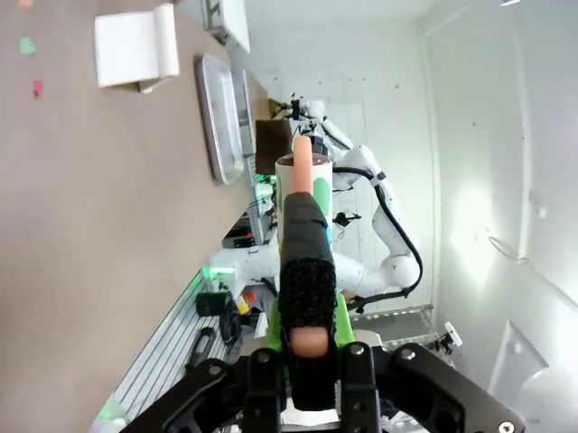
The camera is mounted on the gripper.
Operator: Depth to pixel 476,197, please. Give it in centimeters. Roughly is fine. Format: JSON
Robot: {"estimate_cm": 302}
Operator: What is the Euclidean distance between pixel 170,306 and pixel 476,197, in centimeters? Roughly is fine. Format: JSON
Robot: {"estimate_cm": 331}
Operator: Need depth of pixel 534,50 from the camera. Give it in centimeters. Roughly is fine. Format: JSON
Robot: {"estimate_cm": 159}
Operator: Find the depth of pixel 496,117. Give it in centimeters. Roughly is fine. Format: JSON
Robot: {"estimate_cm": 237}
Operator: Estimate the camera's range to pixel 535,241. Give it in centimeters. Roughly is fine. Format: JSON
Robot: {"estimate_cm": 204}
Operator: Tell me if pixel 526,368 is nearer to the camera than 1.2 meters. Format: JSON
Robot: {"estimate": false}
